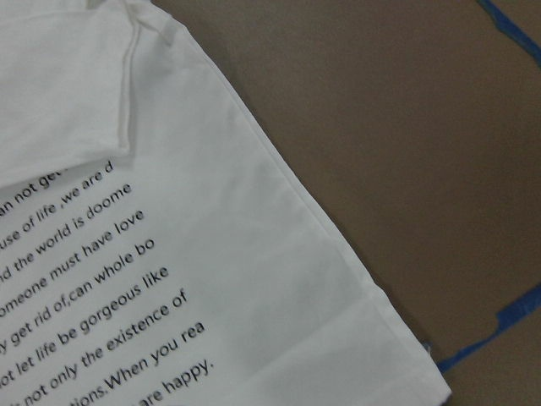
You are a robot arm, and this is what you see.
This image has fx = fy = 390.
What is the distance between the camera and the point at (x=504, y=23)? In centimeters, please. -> 24.3cm.
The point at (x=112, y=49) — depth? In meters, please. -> 0.300m.
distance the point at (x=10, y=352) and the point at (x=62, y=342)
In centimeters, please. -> 4.4cm.
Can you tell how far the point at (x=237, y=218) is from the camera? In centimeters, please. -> 25.9cm.
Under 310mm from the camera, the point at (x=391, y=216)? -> Yes.
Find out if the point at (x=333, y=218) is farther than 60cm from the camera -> No.
